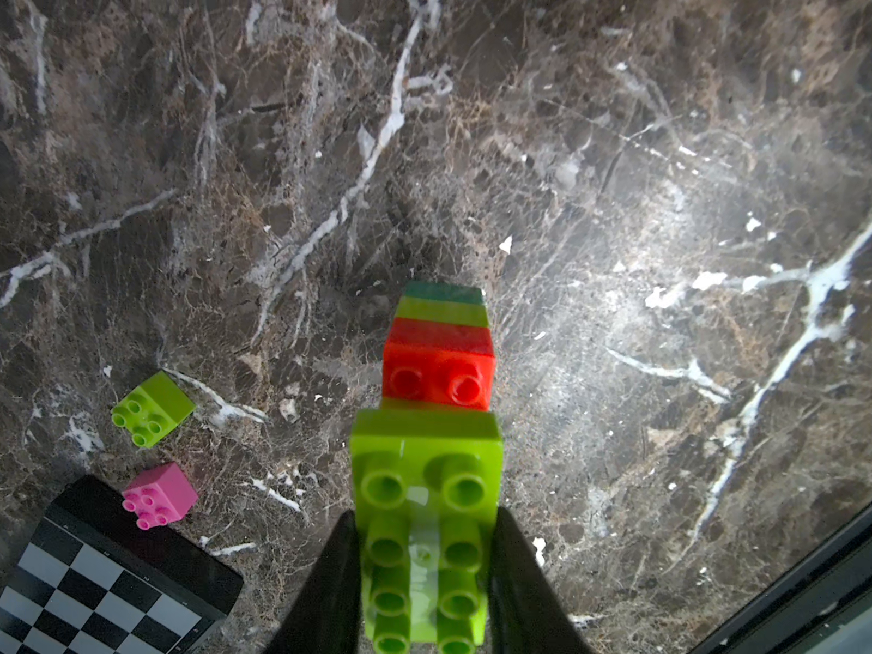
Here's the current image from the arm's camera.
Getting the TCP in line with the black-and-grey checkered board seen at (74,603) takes 26.3 centimeters left and 22.3 centimeters down.
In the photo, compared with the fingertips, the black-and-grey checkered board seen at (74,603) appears lower.
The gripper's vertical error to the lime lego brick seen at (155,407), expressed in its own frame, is 5.7 centimeters down.
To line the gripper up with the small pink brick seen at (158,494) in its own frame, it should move 17.3 centimeters left and 12.2 centimeters down.
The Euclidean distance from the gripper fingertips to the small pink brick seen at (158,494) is 23.7 centimeters.
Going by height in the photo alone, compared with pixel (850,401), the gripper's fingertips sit lower.
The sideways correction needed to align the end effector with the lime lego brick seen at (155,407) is 15.8 centimeters left.
